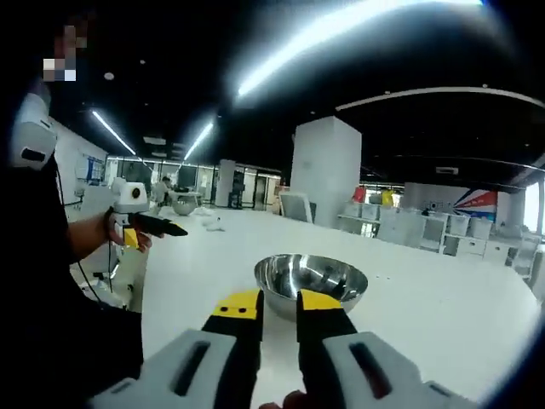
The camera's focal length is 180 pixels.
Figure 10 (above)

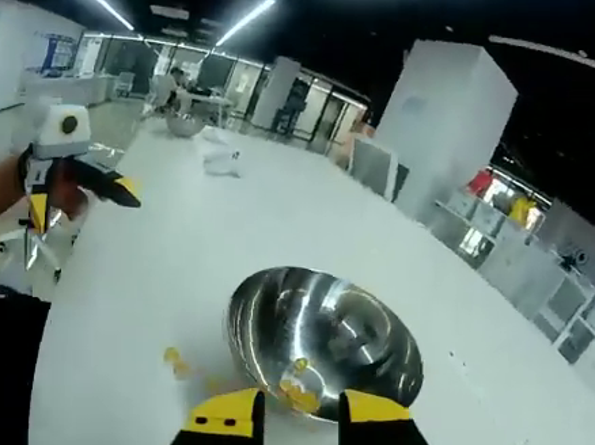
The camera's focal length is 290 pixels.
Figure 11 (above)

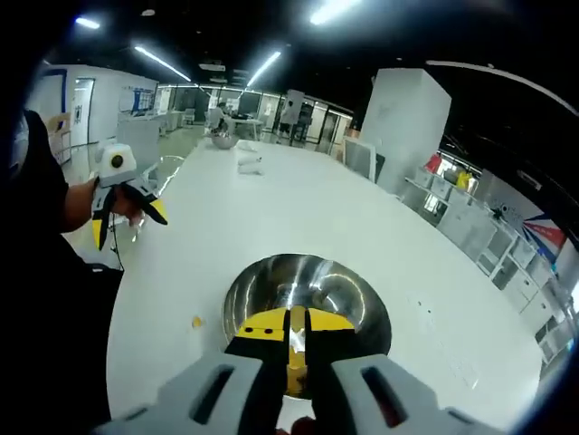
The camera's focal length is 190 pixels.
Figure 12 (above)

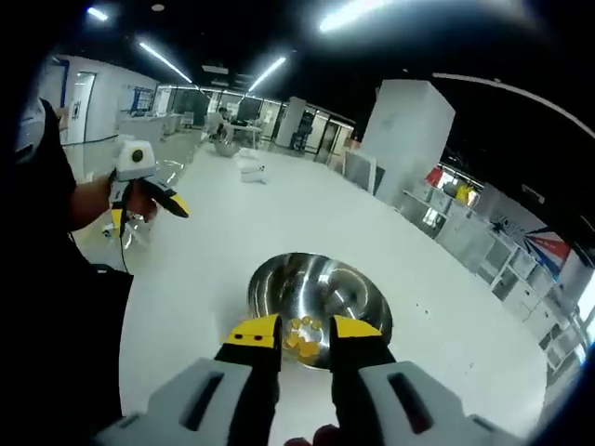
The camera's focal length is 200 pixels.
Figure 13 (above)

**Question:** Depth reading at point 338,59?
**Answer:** 9 feet

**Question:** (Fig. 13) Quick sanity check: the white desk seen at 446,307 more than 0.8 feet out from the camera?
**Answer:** yes

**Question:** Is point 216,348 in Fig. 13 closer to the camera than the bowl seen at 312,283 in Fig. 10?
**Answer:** yes

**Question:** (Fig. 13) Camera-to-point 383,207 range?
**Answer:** 4 feet

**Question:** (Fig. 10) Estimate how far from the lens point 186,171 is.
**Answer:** 20 feet

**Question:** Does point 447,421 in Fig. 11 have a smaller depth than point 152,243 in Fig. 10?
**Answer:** yes

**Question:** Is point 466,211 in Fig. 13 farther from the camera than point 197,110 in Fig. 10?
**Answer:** no

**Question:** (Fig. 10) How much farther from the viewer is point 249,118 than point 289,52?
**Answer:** 8 feet

